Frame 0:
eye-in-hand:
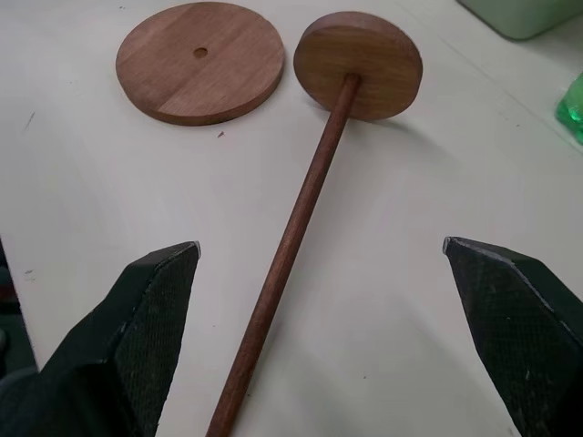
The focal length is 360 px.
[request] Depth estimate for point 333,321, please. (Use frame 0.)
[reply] 0.197 meters.
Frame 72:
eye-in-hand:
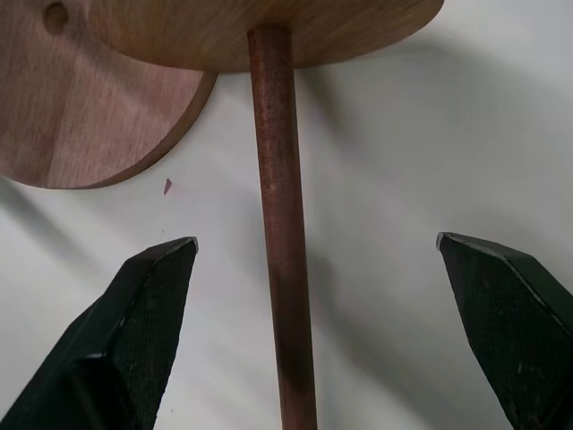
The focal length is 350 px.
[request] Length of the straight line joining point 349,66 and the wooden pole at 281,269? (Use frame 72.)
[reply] 0.086 meters.
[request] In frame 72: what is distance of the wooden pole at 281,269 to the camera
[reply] 0.099 meters.
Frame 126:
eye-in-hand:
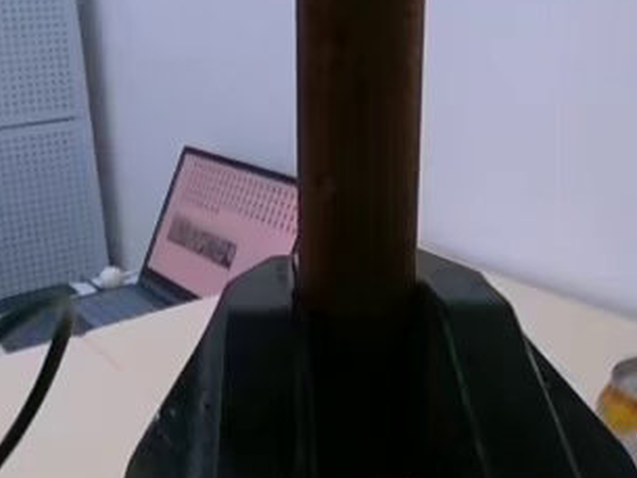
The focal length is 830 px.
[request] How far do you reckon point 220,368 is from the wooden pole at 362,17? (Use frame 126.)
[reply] 0.034 meters.
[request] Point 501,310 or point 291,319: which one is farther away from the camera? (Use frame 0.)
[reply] Point 291,319.
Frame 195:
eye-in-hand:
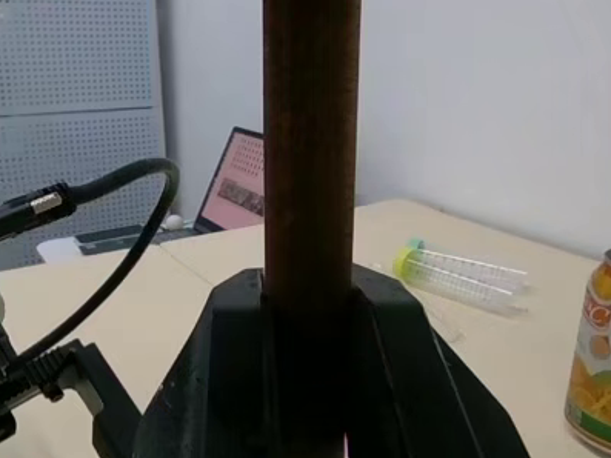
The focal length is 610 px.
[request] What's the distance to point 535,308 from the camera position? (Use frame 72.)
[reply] 0.064 meters.
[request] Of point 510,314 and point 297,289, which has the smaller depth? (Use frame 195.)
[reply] Point 297,289.
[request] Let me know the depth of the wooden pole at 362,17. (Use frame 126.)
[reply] 0.075 meters.
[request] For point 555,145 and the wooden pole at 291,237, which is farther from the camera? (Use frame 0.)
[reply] Point 555,145.
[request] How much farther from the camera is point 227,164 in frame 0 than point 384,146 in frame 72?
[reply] 0.124 meters.
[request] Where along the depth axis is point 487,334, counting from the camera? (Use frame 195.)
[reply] 0.518 meters.
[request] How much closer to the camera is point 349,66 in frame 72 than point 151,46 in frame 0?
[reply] 0.163 meters.
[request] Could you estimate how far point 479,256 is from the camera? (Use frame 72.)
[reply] 0.081 meters.
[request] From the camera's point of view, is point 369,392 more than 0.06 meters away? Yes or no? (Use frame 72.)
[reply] Yes.
